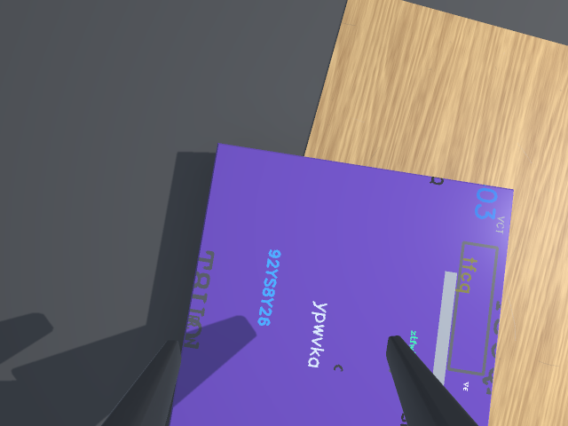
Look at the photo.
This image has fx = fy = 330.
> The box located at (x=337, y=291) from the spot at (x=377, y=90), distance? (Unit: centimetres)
11.7
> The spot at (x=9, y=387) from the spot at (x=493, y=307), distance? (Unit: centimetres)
25.7
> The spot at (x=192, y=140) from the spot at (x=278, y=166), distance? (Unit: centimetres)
5.7
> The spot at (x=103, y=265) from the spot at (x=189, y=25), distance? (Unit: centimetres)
14.7
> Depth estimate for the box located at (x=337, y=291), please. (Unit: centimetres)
16.5
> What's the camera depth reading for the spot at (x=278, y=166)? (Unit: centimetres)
16.9
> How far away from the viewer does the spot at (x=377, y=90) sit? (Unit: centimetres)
19.4
